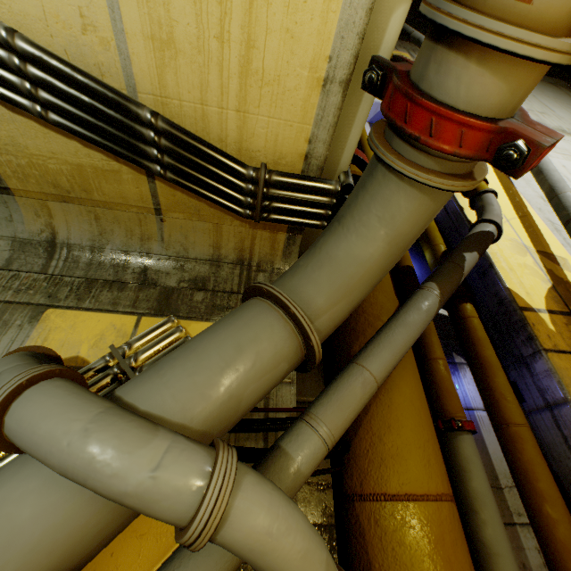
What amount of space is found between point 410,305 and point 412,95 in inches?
58.8

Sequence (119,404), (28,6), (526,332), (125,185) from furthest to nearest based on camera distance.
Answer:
1. (526,332)
2. (125,185)
3. (28,6)
4. (119,404)

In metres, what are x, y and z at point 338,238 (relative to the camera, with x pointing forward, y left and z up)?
(1.72, -0.32, 0.28)

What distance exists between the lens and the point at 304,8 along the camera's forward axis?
52.6 inches

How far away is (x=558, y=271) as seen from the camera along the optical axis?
3.52 meters

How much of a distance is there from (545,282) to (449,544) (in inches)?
126

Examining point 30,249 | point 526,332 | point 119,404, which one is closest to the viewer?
point 119,404

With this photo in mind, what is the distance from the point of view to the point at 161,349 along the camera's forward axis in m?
2.03

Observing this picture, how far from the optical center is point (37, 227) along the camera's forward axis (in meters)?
2.31

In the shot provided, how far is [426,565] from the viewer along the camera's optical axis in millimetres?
1423

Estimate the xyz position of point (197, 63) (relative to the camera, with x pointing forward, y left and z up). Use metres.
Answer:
(1.51, 0.46, 1.17)

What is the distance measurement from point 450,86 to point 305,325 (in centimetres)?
121

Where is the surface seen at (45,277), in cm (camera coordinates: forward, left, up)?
(226, 190, 7)

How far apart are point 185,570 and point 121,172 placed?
7.41ft

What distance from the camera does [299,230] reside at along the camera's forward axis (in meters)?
2.44

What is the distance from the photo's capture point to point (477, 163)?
152cm

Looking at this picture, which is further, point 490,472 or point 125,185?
point 490,472

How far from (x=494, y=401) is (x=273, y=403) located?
1.91 metres

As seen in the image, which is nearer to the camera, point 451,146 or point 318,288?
point 451,146

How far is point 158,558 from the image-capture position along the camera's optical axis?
145cm

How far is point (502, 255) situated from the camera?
3.51 m

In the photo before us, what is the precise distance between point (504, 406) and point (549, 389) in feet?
2.15

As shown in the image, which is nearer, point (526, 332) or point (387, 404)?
point (387, 404)
